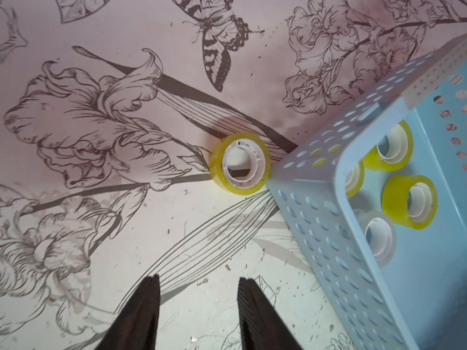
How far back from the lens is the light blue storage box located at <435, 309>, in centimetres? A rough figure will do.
Depth: 24 cm.

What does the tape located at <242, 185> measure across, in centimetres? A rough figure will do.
That'd be about 5 cm.

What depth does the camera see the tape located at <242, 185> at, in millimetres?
Roughly 172 mm from the viewpoint.

